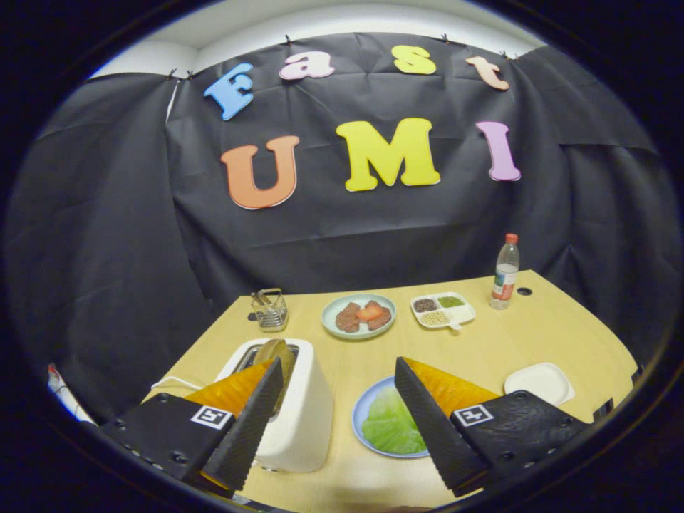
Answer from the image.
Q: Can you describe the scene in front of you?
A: I see a pale wooden table set with food and kitchen items, including a toaster, plates of food, a sectioned dish and a bottle. Behind it hangs a dark cloth backdrop decorated with large colourful letters. My two gripper fingers reach in from the bottom of the view.
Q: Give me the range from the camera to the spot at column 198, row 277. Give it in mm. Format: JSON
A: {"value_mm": 858}
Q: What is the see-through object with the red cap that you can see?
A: It is a plastic bottle with a label on it.
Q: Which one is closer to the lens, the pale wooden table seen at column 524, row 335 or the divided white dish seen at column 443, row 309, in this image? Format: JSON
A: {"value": "pale wooden table"}
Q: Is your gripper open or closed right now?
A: It is open.
